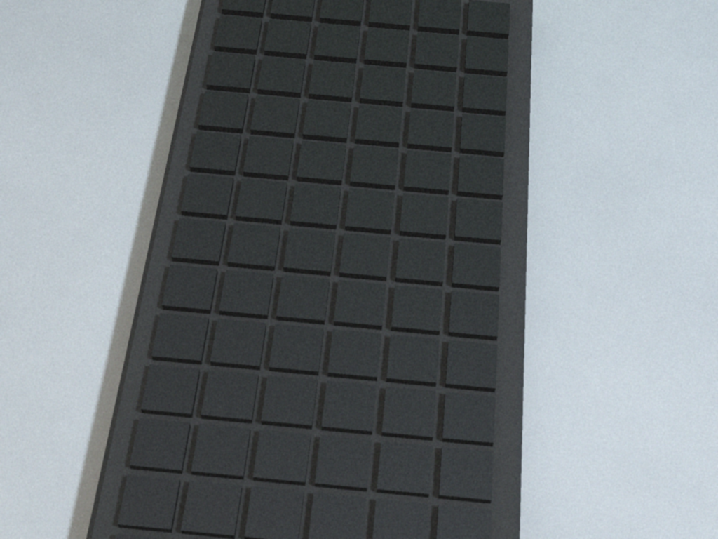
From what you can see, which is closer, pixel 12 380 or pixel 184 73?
pixel 12 380

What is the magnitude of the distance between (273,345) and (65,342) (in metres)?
0.074

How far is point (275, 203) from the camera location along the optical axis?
44.1 cm

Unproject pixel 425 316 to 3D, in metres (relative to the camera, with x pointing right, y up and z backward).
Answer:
(0.022, -0.016, -0.418)

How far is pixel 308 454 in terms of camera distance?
0.394 m

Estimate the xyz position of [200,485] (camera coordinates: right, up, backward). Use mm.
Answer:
(-48, -65, -385)

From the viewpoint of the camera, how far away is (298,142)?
1.505 ft

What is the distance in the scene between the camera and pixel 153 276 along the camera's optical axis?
42.7 centimetres

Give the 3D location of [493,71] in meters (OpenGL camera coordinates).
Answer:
(0.050, 0.074, -0.476)

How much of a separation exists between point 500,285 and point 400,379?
2.01 inches

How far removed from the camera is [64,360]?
0.425 metres

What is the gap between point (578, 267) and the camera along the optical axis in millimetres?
450

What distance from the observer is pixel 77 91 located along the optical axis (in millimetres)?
486

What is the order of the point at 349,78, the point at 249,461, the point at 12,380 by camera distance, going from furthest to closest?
the point at 349,78 → the point at 12,380 → the point at 249,461

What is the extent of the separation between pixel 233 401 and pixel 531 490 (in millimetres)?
99

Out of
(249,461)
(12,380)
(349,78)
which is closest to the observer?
(249,461)

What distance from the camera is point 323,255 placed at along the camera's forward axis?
430mm

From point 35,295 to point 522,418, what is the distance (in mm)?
172

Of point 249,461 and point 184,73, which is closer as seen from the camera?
point 249,461

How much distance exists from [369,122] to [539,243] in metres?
0.075

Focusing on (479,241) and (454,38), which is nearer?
(479,241)

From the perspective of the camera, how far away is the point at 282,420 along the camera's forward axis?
0.397m

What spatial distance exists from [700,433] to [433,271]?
0.103 metres
